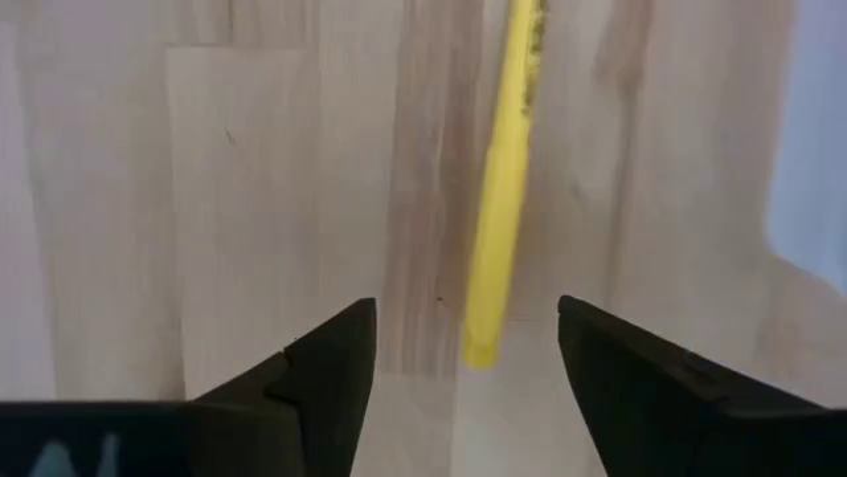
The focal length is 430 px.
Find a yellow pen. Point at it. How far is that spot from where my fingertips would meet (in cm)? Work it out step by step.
Where the fingertips would meet: at (467, 313), depth ~ 10.9 cm
Yellow pen: at (503, 187), depth ~ 11.8 cm
Ahead = object depth - fingertip depth = 11.8 - 10.9 = 0.9 cm
Right of the fingertips ~ 1.1 cm
Down from the fingertips ~ -3.3 cm
Total distance = sqrt(ahead**2 + right**2 + down**2) = sqrt(0.9**2 + 1.1**2 + (-3.3)**2) = 3.6 cm
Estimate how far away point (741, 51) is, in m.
0.119
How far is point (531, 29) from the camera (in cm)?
11.6
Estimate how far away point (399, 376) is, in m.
0.144
